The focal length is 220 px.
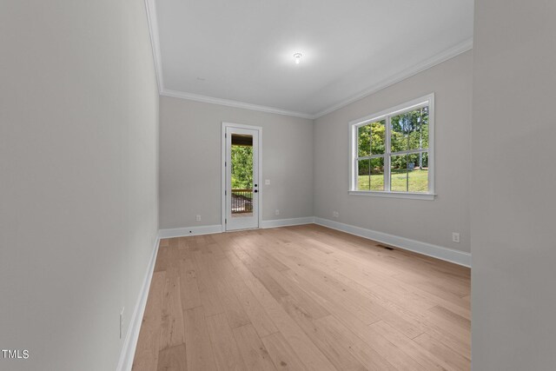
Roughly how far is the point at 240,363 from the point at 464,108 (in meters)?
3.68

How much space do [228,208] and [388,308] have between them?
363 centimetres

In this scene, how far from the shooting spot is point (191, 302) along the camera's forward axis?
196 cm

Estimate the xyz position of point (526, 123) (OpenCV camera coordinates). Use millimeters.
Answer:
(805, -200, 710)

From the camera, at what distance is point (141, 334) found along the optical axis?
1547 millimetres

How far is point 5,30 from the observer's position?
0.36m

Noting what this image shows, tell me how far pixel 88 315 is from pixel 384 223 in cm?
406

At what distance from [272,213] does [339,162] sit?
77.7 inches

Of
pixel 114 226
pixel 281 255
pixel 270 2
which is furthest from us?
pixel 281 255

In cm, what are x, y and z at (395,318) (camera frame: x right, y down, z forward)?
(93, 105, 173)

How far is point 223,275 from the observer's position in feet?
8.27

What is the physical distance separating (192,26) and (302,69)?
171cm

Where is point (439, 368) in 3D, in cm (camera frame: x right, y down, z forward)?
(93, 106, 127)

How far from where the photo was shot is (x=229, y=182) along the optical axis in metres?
4.84

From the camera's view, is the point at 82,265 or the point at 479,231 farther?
the point at 479,231

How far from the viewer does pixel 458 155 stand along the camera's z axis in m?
2.91

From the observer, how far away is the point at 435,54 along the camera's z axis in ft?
10.0

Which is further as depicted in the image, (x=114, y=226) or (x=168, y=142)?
(x=168, y=142)

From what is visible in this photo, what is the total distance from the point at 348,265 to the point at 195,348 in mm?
2019

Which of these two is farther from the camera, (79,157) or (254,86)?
(254,86)

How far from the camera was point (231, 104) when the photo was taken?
483 cm

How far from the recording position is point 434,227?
315 cm

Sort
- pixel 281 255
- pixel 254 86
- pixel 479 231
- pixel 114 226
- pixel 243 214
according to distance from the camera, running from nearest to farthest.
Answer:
1. pixel 479 231
2. pixel 114 226
3. pixel 281 255
4. pixel 254 86
5. pixel 243 214
